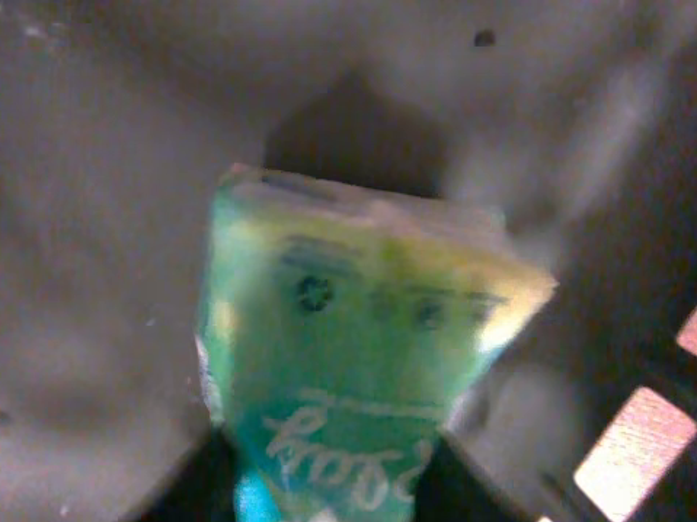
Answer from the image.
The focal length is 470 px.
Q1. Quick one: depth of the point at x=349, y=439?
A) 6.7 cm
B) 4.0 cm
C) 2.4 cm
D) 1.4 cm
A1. A

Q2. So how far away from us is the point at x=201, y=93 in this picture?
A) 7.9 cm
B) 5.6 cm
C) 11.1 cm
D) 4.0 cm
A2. A

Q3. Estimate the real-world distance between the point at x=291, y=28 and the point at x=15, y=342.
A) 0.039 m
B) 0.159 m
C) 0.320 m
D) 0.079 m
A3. D

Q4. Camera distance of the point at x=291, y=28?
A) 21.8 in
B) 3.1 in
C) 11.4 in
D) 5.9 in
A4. B

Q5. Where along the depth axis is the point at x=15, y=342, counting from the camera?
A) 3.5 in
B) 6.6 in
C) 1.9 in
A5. A

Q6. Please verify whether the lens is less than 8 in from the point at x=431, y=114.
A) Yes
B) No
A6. A

